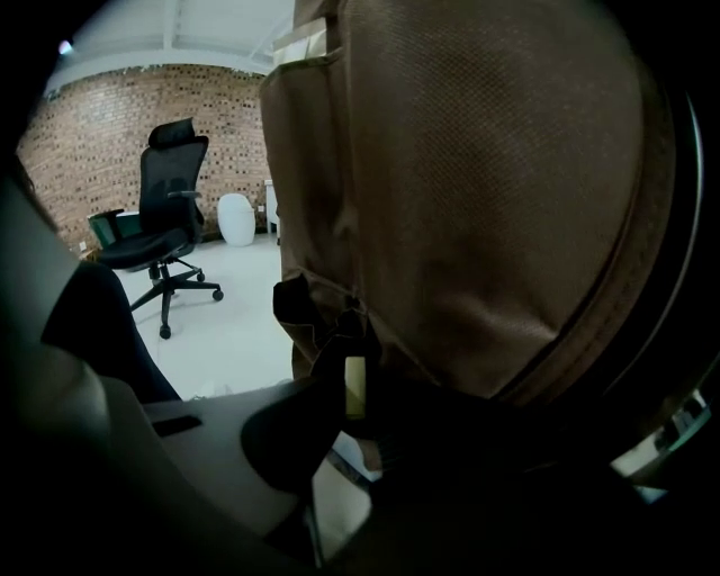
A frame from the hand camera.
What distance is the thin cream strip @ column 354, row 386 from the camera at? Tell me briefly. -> Close to 0.10 meters.
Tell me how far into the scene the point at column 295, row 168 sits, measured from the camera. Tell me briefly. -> Looks like 0.10 meters.
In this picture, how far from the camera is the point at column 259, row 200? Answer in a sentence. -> I'd estimate 2.40 meters.
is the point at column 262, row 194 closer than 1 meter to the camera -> No.
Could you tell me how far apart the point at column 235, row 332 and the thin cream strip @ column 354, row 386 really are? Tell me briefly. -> Somewhere around 0.88 meters.
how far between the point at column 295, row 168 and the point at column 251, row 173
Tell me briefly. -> About 3.11 meters apart.
